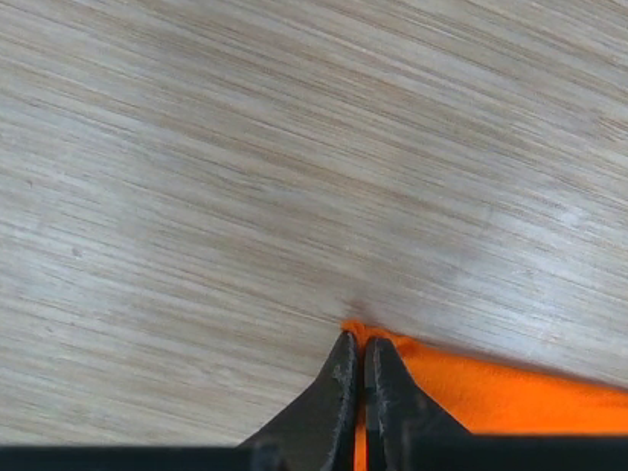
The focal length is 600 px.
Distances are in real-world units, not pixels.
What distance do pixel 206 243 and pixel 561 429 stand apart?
107 millimetres

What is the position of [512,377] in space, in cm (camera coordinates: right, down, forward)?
(5.2, 3.7, 15.1)

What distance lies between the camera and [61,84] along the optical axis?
0.451ft

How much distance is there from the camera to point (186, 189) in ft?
0.467

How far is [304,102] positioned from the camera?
137mm

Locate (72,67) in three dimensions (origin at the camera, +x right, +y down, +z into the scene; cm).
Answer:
(-5.1, -3.6, 13.7)

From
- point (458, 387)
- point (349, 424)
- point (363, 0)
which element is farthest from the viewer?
point (458, 387)

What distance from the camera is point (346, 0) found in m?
0.132

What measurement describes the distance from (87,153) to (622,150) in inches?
4.89

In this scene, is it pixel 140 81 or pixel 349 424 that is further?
pixel 140 81

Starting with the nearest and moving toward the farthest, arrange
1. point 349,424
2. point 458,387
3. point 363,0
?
point 349,424 → point 363,0 → point 458,387

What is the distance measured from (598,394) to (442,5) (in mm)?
107

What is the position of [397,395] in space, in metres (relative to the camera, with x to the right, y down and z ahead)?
(0.014, 0.028, 0.101)

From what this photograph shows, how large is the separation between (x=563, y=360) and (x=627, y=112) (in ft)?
0.213

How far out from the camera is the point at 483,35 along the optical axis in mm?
133

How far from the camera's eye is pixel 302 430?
87 mm

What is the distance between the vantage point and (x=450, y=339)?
0.150 meters

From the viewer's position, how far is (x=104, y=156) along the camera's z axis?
14.1cm

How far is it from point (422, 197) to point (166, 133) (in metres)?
0.060

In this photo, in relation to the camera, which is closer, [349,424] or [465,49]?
[349,424]

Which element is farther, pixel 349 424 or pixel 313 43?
pixel 313 43

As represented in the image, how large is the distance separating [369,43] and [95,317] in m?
0.092

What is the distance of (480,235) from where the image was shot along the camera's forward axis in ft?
0.471
